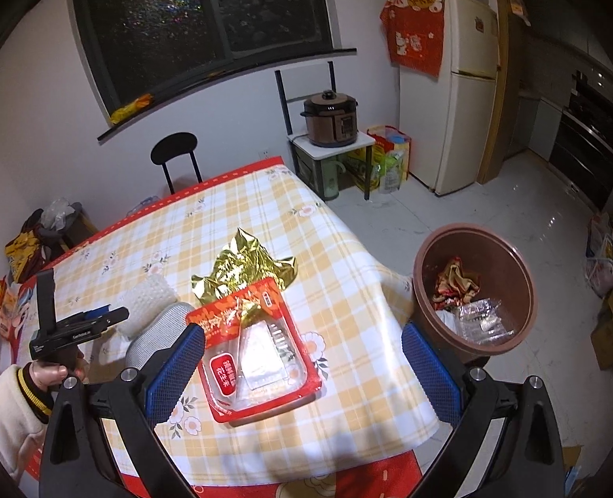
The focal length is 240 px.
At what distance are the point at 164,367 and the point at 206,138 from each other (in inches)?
55.91

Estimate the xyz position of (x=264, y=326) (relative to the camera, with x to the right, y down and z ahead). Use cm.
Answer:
(-5.4, 9.9, 29.8)

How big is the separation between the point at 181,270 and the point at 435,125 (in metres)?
1.498

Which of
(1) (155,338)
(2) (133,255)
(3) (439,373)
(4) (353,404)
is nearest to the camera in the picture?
(3) (439,373)

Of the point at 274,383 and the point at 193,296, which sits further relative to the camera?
the point at 193,296

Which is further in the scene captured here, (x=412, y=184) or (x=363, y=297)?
(x=412, y=184)

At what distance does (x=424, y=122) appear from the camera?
125.8cm

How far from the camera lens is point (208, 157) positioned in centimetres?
129.6

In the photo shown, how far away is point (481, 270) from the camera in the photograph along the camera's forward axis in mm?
427

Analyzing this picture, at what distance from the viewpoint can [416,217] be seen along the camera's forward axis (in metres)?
1.390

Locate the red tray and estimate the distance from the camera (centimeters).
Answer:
(255, 346), 28.5 centimeters

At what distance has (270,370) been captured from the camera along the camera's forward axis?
267 millimetres

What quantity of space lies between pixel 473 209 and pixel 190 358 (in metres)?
1.779

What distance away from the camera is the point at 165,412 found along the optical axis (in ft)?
0.208

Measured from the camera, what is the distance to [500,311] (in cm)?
35.5

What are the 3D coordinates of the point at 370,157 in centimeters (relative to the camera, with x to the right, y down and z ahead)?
(37.4, -53.7, 132.3)

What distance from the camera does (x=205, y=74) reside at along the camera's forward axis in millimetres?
1003

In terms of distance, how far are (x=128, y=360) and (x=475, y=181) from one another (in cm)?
218.1
